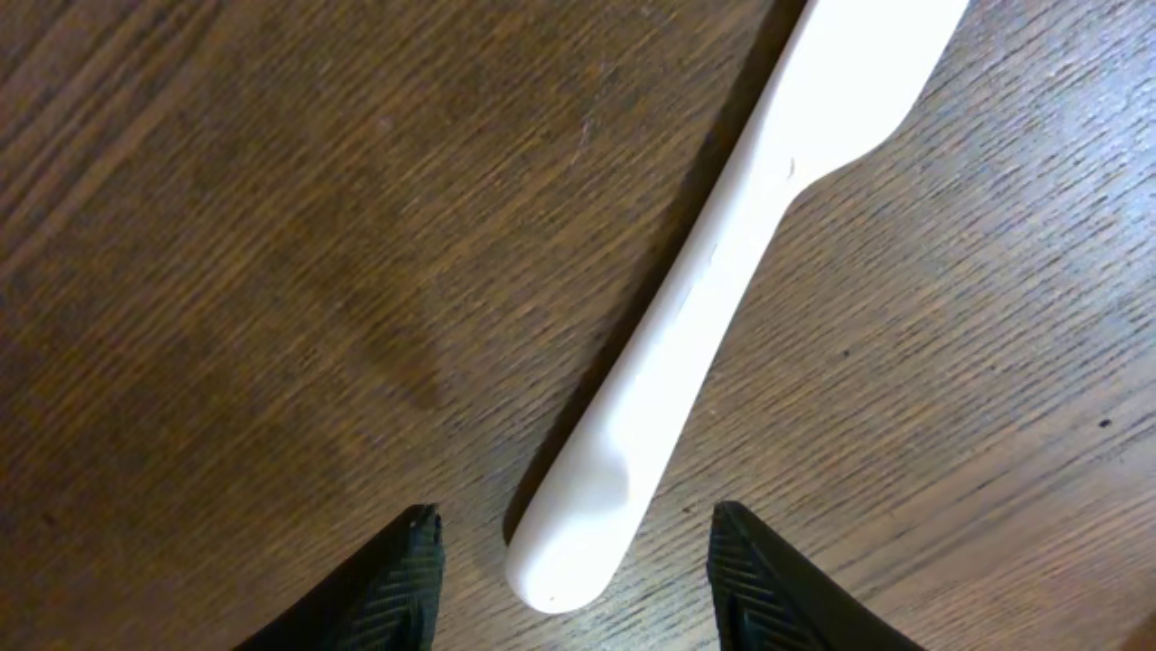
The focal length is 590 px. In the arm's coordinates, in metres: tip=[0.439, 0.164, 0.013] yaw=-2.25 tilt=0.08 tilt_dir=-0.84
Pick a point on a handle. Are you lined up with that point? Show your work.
Handle: pixel (575, 532)
Spot straight below the gripper: (573, 479)
Gap right in the image ≈ 0.000 m
Gap up in the image ≈ -0.011 m
Image right, in the arm's axes = (cos(yaw), sin(yaw)) = (cos(-2.25), sin(-2.25)) = (-0.628, -0.778)
Image up, in the arm's axes = (-sin(yaw), cos(yaw)) = (0.778, -0.628)
Move = gap right × image right + gap up × image up = 0.000 × (-0.628, -0.778) + (-0.011) × (0.778, -0.628) = (-0.009, 0.007) m
New position = tip + move = (0.439, 0.164) + (-0.009, 0.007) = (0.430, 0.171) m
Length of the move = √((-0.009)² + 0.007²) = 0.011 m
Lined up (within 0.02 m)? 0.011 < 0.02, so yes
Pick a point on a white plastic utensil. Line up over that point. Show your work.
White plastic utensil: pixel (864, 47)
Spot straight below the gripper: (573, 479)
Gap right in the image ≈ 0.043 m
Gap up in the image ≈ 0.074 m
Image right, in the arm's axes = (cos(yaw), sin(yaw)) = (cos(-2.25), sin(-2.25)) = (-0.628, -0.778)
Image up, in the arm's axes = (-sin(yaw), cos(yaw)) = (0.778, -0.628)
Move = gap right × image right + gap up × image up = 0.043 × (-0.628, -0.778) + 0.074 × (0.778, -0.628) = (0.031, -0.080) m
New position = tip + move = (0.439, 0.164) + (0.031, -0.080) = (0.470, 0.084) m
Length of the move = √(0.031² + (-0.080)²) = 0.086 m
Lined up already (within 0.02 m)? 0.086 ≥ 0.02, so no
